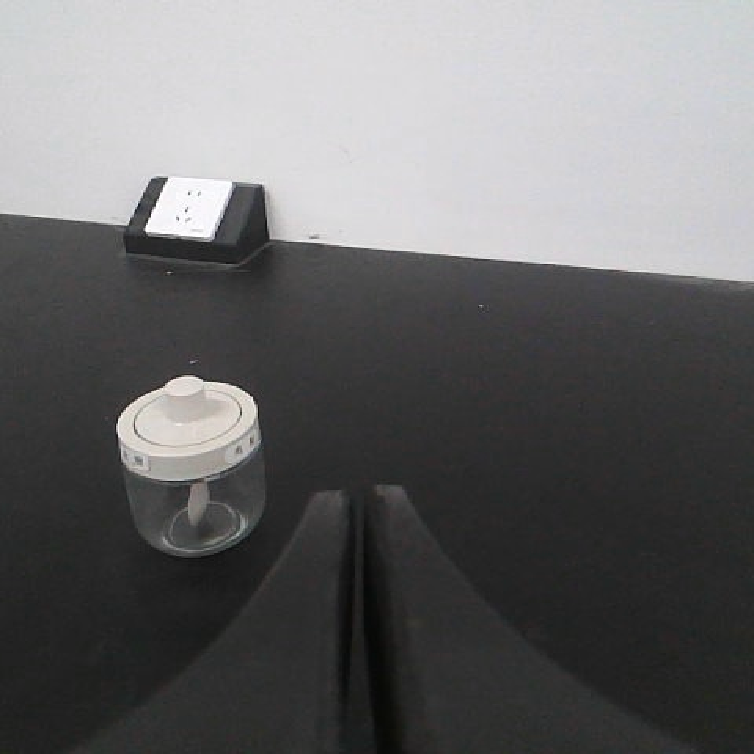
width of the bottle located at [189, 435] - 7.7 cm
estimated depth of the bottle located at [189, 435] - 43.6 cm
